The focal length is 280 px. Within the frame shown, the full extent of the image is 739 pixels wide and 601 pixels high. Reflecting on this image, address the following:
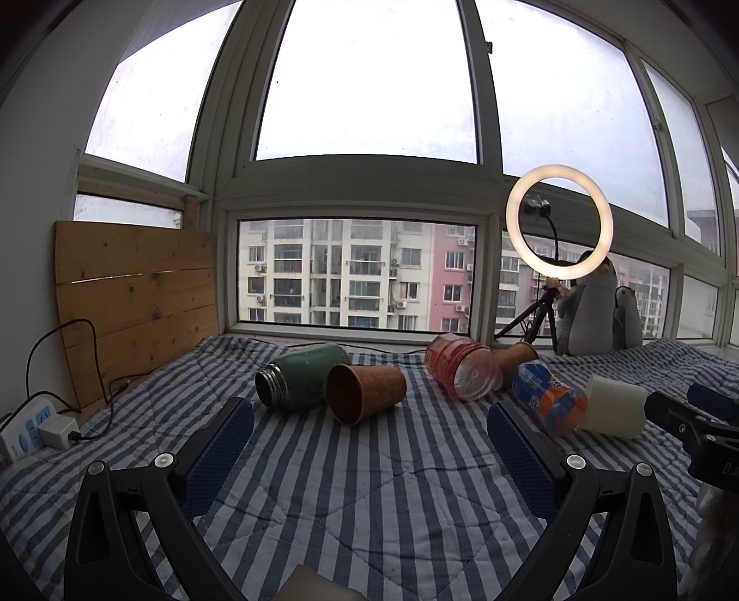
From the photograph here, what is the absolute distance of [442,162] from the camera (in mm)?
587

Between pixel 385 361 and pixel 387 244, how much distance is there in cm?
30.9

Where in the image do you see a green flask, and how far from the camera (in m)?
(300, 377), 0.328 m

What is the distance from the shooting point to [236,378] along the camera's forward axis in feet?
1.318

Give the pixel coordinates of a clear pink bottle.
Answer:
[462, 372]

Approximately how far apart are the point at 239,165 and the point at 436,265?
578mm

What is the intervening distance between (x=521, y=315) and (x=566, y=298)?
12.7cm

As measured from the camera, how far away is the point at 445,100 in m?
0.576

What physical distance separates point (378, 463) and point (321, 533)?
0.100 metres

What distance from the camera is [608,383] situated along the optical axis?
257 mm

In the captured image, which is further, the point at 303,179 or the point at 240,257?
the point at 240,257

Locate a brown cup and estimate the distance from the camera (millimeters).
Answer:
(364, 392), 297 millimeters

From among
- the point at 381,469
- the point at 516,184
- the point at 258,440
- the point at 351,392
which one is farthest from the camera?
the point at 516,184

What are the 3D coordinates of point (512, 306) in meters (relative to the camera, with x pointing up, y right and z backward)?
(0.021, 0.372, -0.683)

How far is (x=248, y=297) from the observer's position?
0.735 metres

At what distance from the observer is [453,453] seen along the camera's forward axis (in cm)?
26.2

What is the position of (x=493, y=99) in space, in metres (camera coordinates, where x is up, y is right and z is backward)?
(0.578, 0.329, -0.549)

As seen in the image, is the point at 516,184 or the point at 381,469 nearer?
the point at 381,469

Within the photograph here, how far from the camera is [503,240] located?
2.122 feet

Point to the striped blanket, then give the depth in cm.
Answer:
[369,485], 21.6 cm

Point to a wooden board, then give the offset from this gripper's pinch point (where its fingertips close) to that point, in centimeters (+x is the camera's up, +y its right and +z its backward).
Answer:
(133, 296), offset (6.6, -41.6, -23.9)

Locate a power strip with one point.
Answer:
(27, 428)

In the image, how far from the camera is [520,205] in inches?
21.21
